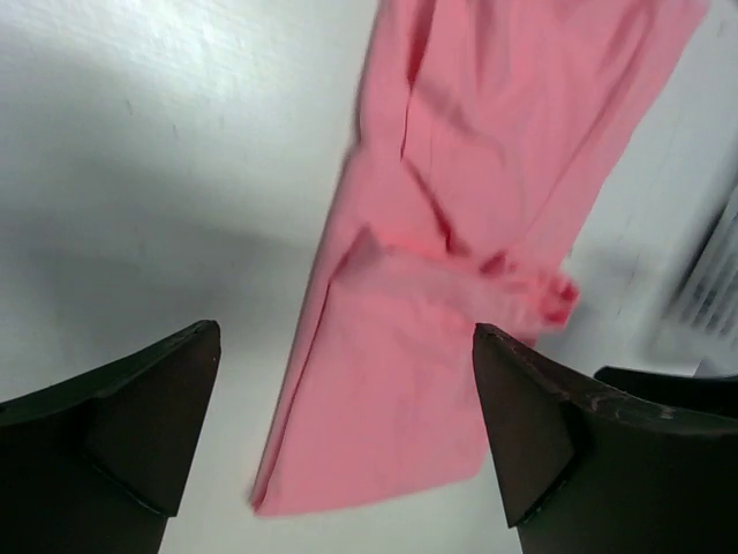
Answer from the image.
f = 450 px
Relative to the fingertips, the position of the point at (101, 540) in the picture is lower.
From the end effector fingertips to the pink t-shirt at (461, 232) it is 0.16 m.
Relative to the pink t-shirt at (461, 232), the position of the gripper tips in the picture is lower.
